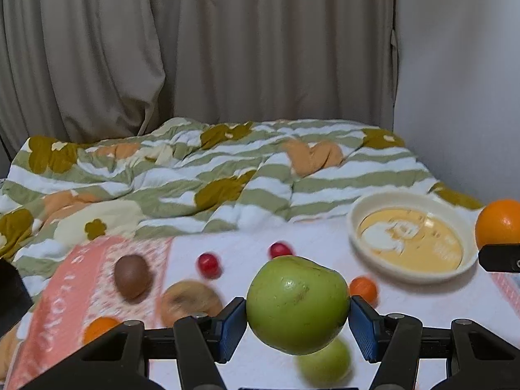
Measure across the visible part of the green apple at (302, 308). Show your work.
Physical size ≈ 4.8 cm
Edges: (249, 286), (342, 326)
Apparent size = √((342 - 249)² + (326 - 286)²) = 101 px
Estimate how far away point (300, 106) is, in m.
1.489
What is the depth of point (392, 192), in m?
0.496
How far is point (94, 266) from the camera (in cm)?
39.0
